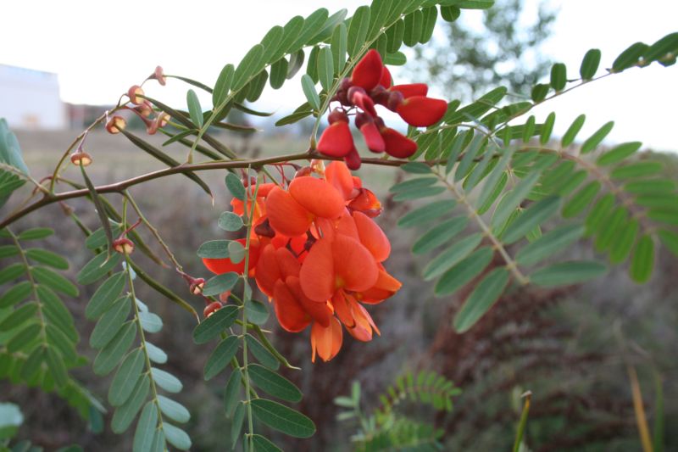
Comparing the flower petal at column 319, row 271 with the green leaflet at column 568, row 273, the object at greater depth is the flower petal.
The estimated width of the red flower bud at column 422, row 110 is 10 mm.
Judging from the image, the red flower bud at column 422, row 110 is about 17 mm long.
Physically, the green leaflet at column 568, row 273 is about 22 mm in length.
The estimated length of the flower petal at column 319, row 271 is 21 mm.
